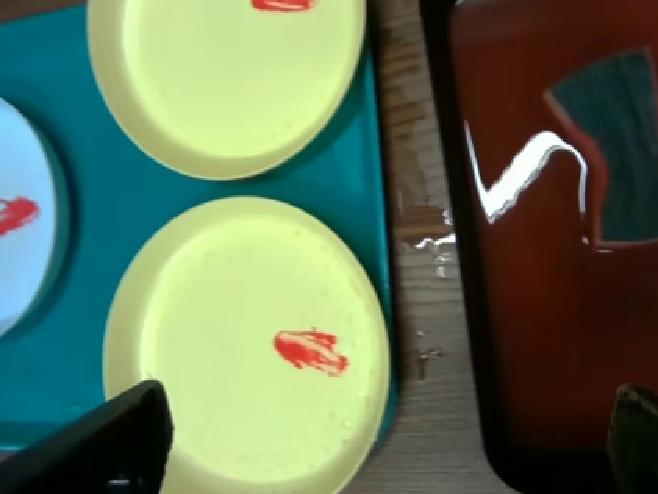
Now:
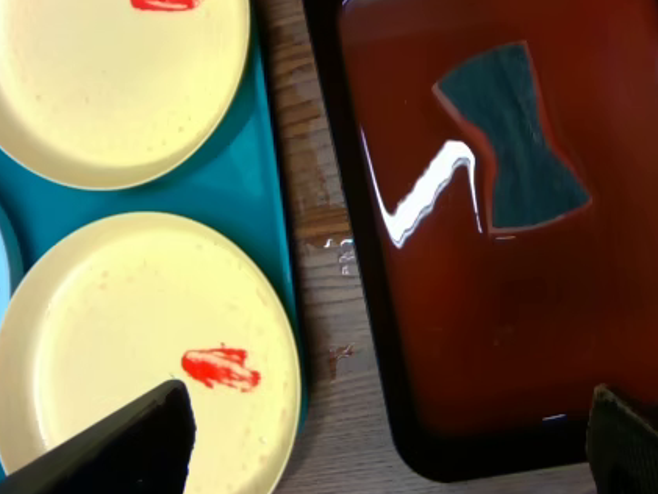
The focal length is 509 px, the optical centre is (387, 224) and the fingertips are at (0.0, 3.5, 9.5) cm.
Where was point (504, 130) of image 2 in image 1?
[620, 140]
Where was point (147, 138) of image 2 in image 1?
[257, 132]
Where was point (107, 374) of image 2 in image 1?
[204, 346]
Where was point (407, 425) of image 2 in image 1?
[496, 432]
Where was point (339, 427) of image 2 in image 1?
[425, 428]
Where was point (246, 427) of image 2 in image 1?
[330, 410]
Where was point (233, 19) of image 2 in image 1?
[347, 20]
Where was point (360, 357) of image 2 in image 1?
[450, 360]
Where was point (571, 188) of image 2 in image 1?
out of view
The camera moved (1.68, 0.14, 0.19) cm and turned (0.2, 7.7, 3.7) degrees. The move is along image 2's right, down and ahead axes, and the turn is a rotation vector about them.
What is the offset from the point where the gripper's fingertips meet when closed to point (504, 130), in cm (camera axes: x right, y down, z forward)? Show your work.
Same point in image 1: (620, 140)
Lens distortion: small
With the camera's turn undone = (620, 140) rotated by (-0.2, -7.7, -3.7) degrees = (536, 134)
Shift in x = 536 - 504 = 32 px
Pixels from centre = 536 - 387 = 149 px
Depth = (focal length · move right - pixels from centre · move ahead) / shift = (509 · 1.68 - 149 · 0.19) / 32 = (855.12 - 28.31) / 32 = 826.81 / 32 = 25.8 cm
Right of the camera = (x - centre x) · depth / focal length = (504 - 387) · 25.8 / 509 = 5.9 cm
Down from the camera = (y - centre y) · depth / focal length = (130 - 224) · 25.8 / 509 = -4.8 cm
Offset = (right, down, depth) - fingertips = (5.9, -4.8, 25.8) - (0.0, 3.5, 9.5) = (5.9, -8.3, 16.3) cm
Between the fingers? no
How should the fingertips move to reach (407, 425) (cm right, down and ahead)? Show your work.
Same point in image 1: (496, 432)
Lens distortion: small
With the camera's turn undone = (496, 432) rotated by (-0.2, -7.7, -3.7) degrees = (439, 425)
Shift in x = 439 - 407 = 32 px
Pixels from centre = 439 - 387 = 52 px
Depth = (focal length · move right - pixels from centre · move ahead) / shift = (509 · 1.68 - 52 · 0.19) / 32 = (855.12 - 9.88) / 32 = 845.24 / 32 = 26.4 cm
Right of the camera = (x - centre x) · depth / focal length = (407 - 387) · 26.4 / 509 = 1.0 cm
Down from the camera = (y - centre y) · depth / focal length = (425 - 224) · 26.4 / 509 = 10.4 cm
Offset = (right, down, depth) - fingertips = (1.0, 10.4, 26.4) - (0.0, 3.5, 9.5) = (1.0, 6.9, 16.9) cm
Between the fingers? no
